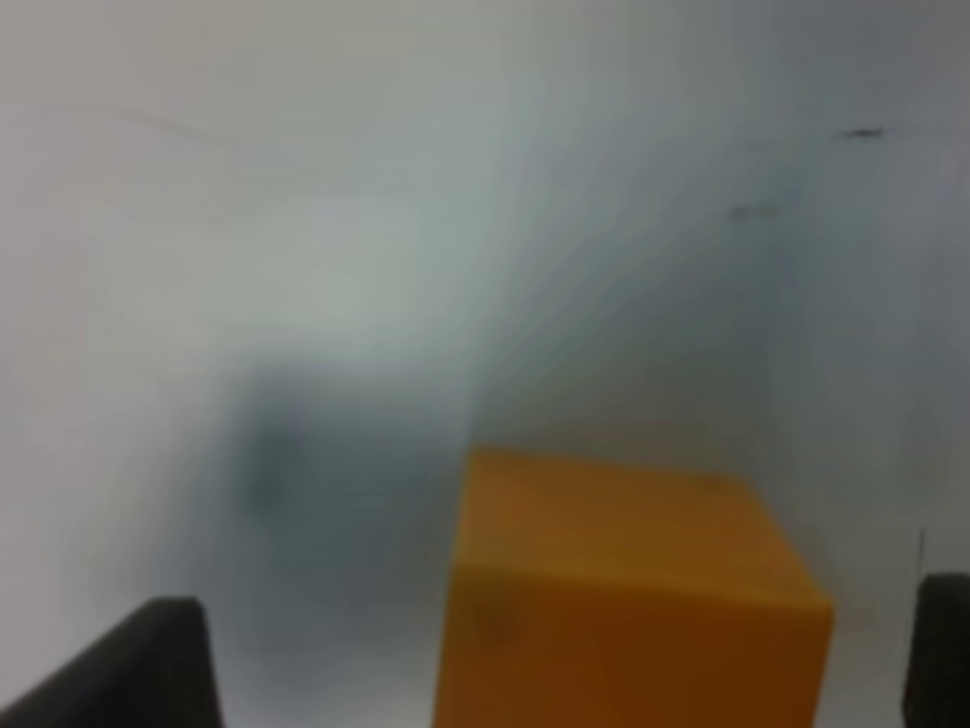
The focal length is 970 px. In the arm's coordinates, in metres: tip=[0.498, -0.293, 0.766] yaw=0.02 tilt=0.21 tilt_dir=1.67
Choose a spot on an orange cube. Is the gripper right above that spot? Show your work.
Orange cube: pixel (622, 630)
Going straight down, the gripper lands at: (550, 643)
Gap right in the picture ≈ 0.006 m
Gap up in the picture ≈ 0.012 m
Picture right, in the arm's axes = (cos(yaw), sin(yaw)) = (cos(0.02), sin(0.02)) = (1.000, 0.020)
Picture up, in the arm's axes = (-sin(yaw), cos(yaw)) = (-0.020, 1.000)
Move = gap right * picture right + gap up * picture up = 0.006 * (1.000, 0.020) + 0.012 * (-0.020, 1.000) = (0.006, 0.012) m
Goal = tip + move = (0.498, -0.293) + (0.006, 0.012) = (0.504, -0.281) m
Length of the move = sqrt(0.006^2 + 0.012^2) = 0.013 m
Lined up (within 0.02 m)? 0.013 < 0.02, so yes
